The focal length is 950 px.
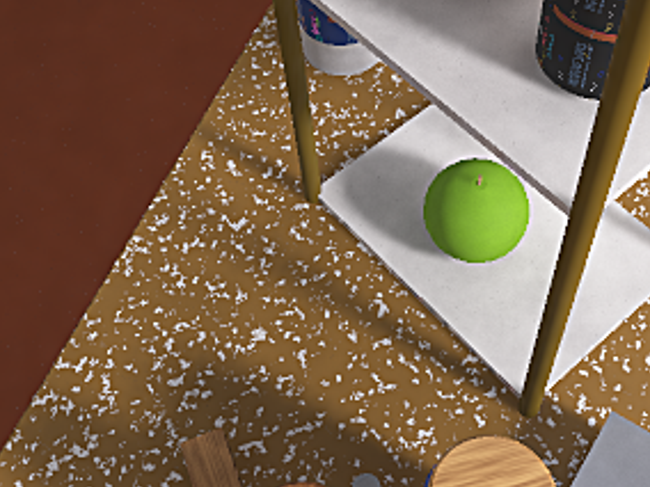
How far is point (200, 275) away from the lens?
739mm

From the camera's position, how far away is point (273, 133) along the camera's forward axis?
2.635 feet

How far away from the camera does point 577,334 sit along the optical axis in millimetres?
684

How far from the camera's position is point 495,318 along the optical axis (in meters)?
0.695

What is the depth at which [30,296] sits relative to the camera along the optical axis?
1.618m

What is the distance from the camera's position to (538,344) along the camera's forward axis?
56.6 cm

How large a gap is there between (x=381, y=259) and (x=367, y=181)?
0.071m

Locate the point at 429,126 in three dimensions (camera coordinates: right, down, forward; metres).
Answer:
(0.087, -0.098, 0.786)

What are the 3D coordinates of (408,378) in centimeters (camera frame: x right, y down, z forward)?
(6.0, 9.6, 68.5)

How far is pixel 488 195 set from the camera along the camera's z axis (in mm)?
665

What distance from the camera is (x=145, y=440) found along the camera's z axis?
2.221 ft

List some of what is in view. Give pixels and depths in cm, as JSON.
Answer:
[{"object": "block", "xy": [213, 472], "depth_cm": 63.6}]
